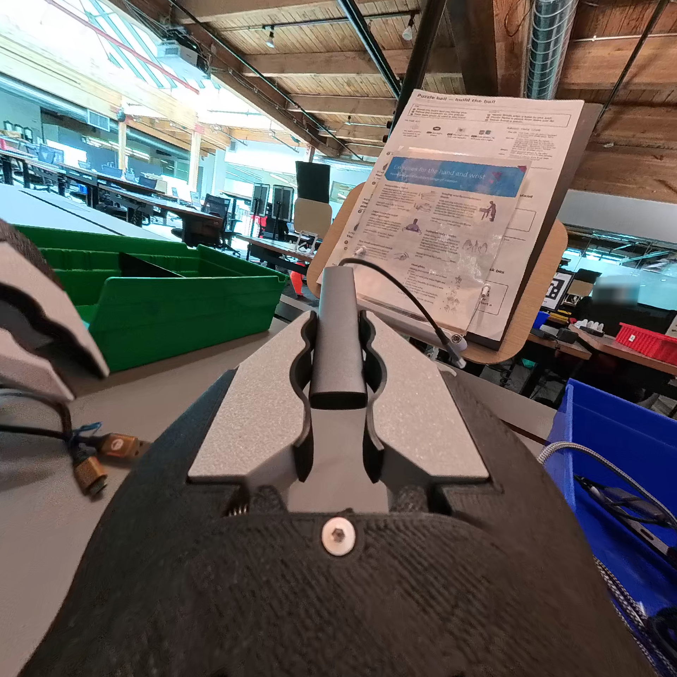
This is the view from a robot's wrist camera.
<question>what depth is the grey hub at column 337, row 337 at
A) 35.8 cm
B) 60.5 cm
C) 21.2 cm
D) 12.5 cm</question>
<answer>D) 12.5 cm</answer>
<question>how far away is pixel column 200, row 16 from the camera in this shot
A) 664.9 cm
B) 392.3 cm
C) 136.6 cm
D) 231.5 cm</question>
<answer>B) 392.3 cm</answer>
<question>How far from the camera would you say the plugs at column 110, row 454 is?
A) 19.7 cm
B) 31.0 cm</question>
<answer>A) 19.7 cm</answer>
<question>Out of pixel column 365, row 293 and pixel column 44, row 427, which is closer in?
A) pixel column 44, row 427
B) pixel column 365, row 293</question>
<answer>A) pixel column 44, row 427</answer>
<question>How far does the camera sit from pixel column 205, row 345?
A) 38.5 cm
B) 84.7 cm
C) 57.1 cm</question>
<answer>A) 38.5 cm</answer>
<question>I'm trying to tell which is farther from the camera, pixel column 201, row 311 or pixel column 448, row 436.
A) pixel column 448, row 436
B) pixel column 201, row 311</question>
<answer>B) pixel column 201, row 311</answer>
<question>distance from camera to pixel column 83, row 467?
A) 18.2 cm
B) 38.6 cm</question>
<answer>A) 18.2 cm</answer>
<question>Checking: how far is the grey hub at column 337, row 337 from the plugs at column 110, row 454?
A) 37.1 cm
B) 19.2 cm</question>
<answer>B) 19.2 cm</answer>
